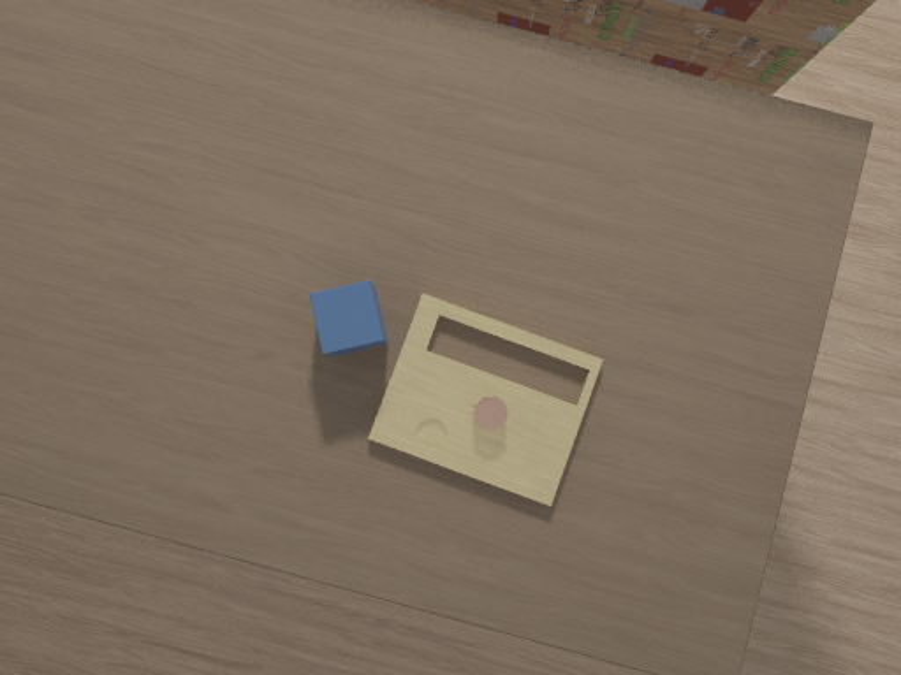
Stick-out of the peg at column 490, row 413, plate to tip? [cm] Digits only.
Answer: 2
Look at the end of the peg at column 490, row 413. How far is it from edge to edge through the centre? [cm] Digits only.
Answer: 3
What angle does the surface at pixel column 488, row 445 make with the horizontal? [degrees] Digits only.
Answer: 0
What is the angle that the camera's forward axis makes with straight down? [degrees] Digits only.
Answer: 4
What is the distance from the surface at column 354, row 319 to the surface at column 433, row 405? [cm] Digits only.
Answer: 11
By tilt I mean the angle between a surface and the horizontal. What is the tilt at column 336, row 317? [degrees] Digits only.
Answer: 0
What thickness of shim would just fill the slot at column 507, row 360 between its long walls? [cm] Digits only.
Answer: 3
